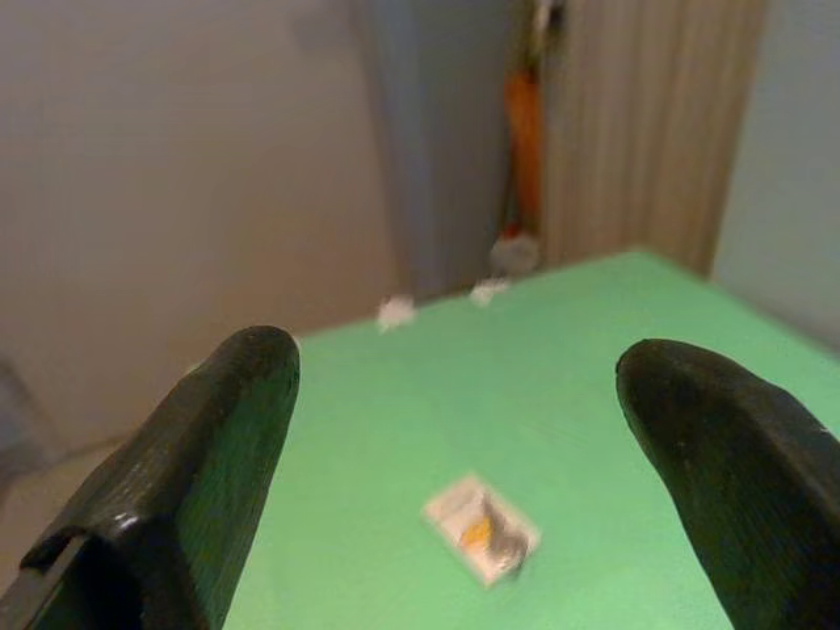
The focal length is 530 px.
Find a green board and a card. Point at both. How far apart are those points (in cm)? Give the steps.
Green board: at (496, 393), depth ≈ 50.4 cm
Card: at (488, 532), depth ≈ 37.3 cm
Gap in the image plane ≈ 8.2 cm
Depth gap = 50.4 − 37.3 = 13.1 cm
Distance = √(gap in the image plane² + depth gap²) = √(8.2² + 13.1²) = 15.5 cm
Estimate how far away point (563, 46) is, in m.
0.886
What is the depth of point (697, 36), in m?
0.685
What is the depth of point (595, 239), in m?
0.961
